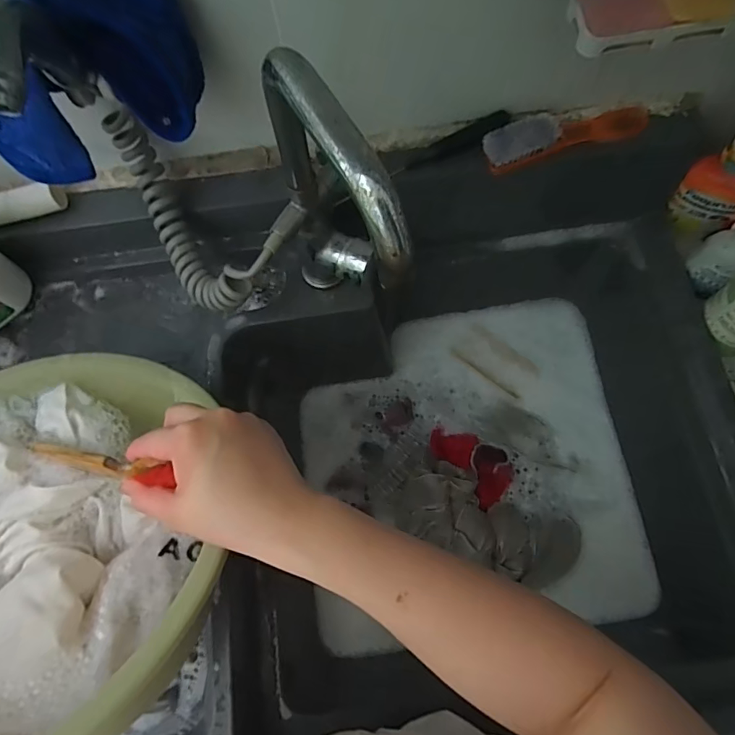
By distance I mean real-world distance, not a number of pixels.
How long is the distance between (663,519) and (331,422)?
0.464 metres

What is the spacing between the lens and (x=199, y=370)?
550 millimetres

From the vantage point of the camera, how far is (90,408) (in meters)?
0.428

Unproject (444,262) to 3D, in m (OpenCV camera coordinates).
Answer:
(0.105, -0.143, 0.650)

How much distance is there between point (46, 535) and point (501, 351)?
60.6 centimetres

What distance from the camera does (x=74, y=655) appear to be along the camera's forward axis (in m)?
0.325

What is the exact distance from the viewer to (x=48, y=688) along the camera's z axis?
32.0cm

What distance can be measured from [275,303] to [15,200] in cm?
29.1

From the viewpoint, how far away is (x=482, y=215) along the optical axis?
1.910 feet

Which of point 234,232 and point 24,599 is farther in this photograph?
point 234,232

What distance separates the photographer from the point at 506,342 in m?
0.743

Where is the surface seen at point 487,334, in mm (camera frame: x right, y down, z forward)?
(187, -51, 743)

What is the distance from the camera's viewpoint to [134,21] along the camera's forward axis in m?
0.348

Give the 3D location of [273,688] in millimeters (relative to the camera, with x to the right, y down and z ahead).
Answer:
(-100, 339, 505)

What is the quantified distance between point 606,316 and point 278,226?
507 mm

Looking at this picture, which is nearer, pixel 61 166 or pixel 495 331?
pixel 61 166

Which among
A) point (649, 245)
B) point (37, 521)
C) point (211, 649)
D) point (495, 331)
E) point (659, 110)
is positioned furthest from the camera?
point (495, 331)

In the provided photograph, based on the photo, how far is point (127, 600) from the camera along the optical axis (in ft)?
1.080

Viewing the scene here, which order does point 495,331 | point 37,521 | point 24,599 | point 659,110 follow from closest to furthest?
point 24,599 → point 37,521 → point 659,110 → point 495,331

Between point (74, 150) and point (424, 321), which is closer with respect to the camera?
point (74, 150)

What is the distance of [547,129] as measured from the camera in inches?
20.25

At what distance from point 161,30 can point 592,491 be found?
2.333 feet

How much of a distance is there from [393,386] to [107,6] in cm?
54.3
